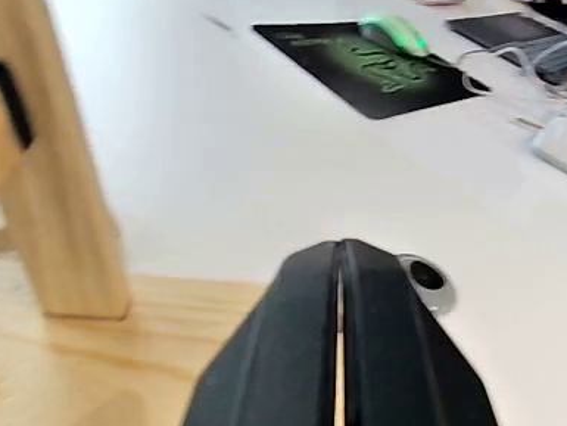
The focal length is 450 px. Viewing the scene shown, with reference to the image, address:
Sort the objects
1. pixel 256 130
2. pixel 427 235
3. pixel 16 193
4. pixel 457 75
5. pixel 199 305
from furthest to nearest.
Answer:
1. pixel 457 75
2. pixel 256 130
3. pixel 427 235
4. pixel 199 305
5. pixel 16 193

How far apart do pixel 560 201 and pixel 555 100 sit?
29.9 cm

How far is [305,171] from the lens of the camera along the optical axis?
39.3cm

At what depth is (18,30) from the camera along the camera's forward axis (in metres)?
0.152

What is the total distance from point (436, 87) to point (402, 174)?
0.245 metres

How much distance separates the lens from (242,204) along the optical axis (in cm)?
34.3

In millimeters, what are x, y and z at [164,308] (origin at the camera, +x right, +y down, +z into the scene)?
(-60, 49, 234)

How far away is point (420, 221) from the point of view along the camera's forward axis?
0.371 meters

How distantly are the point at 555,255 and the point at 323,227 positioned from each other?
21.5 centimetres

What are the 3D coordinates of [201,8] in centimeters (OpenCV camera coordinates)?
(-10.6, -26.9, 62.3)

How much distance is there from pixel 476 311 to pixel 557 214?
0.197 metres

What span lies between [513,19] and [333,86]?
0.656m

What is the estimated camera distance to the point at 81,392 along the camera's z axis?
198 mm

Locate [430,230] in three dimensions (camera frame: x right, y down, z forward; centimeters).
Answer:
(12.4, 1.5, 36.5)

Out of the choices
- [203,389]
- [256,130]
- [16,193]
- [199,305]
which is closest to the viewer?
[203,389]

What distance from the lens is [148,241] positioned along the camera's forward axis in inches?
11.70

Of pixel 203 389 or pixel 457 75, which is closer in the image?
pixel 203 389

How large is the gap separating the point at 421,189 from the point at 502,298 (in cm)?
13.0

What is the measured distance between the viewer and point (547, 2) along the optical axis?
3.535 feet

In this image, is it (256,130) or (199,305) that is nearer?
(199,305)

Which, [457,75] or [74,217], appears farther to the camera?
[457,75]

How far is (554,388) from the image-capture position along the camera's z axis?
267 mm

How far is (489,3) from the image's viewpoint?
1.040 m
